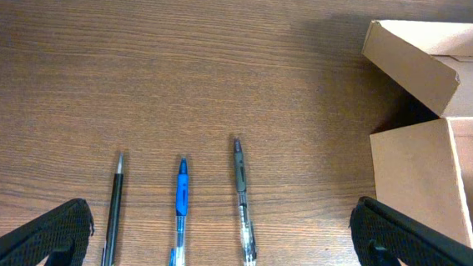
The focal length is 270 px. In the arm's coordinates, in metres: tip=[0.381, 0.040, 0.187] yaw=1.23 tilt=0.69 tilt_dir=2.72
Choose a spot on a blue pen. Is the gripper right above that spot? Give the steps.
Blue pen: pixel (183, 187)
Spot straight below the gripper: (211, 190)
Offset right in the image ≈ -0.029 m
Offset up in the image ≈ 0.003 m
Image right, in the arm's axes = (cos(yaw), sin(yaw)) = (cos(1.23), sin(1.23)) = (0.334, 0.942)
Image up, in the arm's axes = (-sin(yaw), cos(yaw)) = (-0.942, 0.334)
Move = offset right · image right + offset up · image up = -0.029 · (0.334, 0.942) + 0.003 · (-0.942, 0.334) = (-0.013, -0.026) m
Target = tip + move = (0.381, 0.040) + (-0.013, -0.026) = (0.368, 0.014) m
Distance to move = √((-0.013)² + (-0.026)²) = 0.029 m
Lined up (within 0.02 m)? 0.029 ≥ 0.02, so no
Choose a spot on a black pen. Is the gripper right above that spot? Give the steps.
Black pen: pixel (108, 252)
Spot straight below the gripper: (211, 190)
Offset right in the image ≈ -0.098 m
Offset up in the image ≈ -0.060 m
Image right, in the arm's axes = (cos(yaw), sin(yaw)) = (cos(1.23), sin(1.23)) = (0.334, 0.942)
Image up, in the arm's axes = (-sin(yaw), cos(yaw)) = (-0.942, 0.334)
Move = offset right · image right + offset up · image up = -0.098 · (0.334, 0.942) + (-0.060) · (-0.942, 0.334) = (0.024, -0.112) m
Target = tip + move = (0.381, 0.040) + (0.024, -0.112) = (0.405, -0.072) m
Distance to move = √(0.024² + (-0.112)²) = 0.115 m
Lined up (within 0.02 m)? 0.115 ≥ 0.02, so no
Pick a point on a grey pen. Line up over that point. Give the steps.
Grey pen: pixel (247, 225)
Spot straight below the gripper: (211, 190)
Offset right in the image ≈ 0.038 m
Offset up in the image ≈ -0.035 m
Image right, in the arm's axes = (cos(yaw), sin(yaw)) = (cos(1.23), sin(1.23)) = (0.334, 0.942)
Image up, in the arm's axes = (-sin(yaw), cos(yaw)) = (-0.942, 0.334)
Move = offset right · image right + offset up · image up = 0.038 · (0.334, 0.942) + (-0.035) · (-0.942, 0.334) = (0.046, 0.024) m
Target = tip + move = (0.381, 0.040) + (0.046, 0.024) = (0.427, 0.064) m
Distance to move = √(0.046² + 0.024²) = 0.052 m
Already lined up (within 0.02 m)? 0.052 ≥ 0.02, so no
